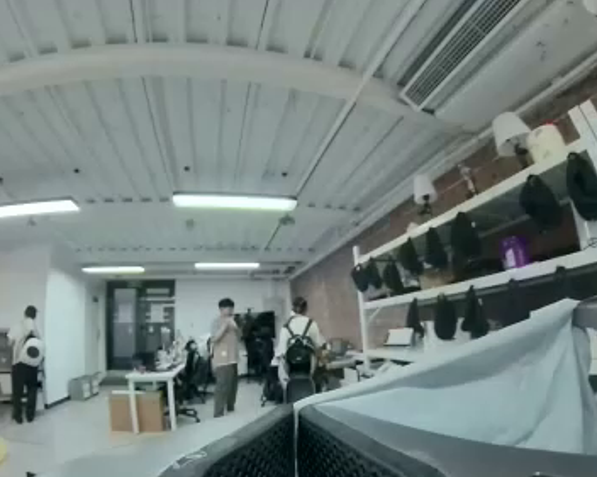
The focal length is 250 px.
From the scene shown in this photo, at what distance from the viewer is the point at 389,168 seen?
2785 mm

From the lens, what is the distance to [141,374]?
8.325 ft

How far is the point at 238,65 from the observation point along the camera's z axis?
1348 millimetres

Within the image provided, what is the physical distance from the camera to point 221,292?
5526 millimetres

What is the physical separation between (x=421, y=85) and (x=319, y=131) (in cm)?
95.5

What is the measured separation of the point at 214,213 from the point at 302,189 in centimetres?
127.8

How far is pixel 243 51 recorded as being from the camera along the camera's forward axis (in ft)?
4.520

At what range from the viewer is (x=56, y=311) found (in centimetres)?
326.6

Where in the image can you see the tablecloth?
[485,387]

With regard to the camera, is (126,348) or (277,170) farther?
(126,348)

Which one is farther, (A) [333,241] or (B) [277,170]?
(A) [333,241]

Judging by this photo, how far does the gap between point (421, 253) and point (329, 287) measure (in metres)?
2.710

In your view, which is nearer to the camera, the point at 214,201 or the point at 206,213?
the point at 214,201

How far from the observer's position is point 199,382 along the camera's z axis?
9.741 ft

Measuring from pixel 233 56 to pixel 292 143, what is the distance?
1045mm

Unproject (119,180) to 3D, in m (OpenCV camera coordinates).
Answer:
(-1.882, -0.669, 2.401)

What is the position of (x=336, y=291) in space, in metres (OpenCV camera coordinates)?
(0.640, 0.865, 4.165)

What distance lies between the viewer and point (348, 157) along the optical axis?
256.8 centimetres
